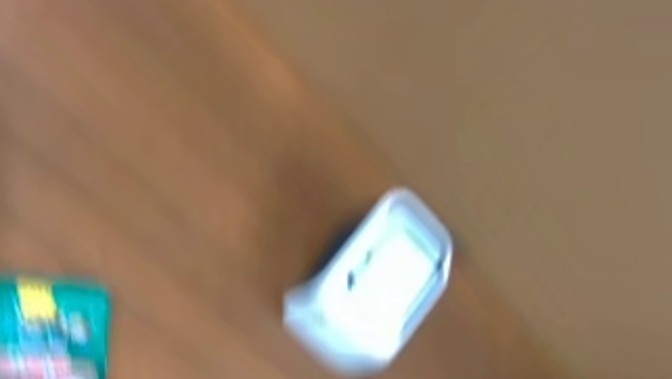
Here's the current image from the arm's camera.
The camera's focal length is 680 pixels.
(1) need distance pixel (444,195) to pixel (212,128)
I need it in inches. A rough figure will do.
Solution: 9 inches
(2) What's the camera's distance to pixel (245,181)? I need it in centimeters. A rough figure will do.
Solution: 59 centimeters
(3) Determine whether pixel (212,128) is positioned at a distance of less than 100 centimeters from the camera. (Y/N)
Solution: Y
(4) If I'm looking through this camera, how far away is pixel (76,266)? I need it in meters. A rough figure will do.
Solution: 0.48 meters
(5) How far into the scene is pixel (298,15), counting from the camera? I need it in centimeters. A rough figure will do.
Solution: 61 centimeters
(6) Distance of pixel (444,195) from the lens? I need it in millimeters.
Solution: 678 millimeters
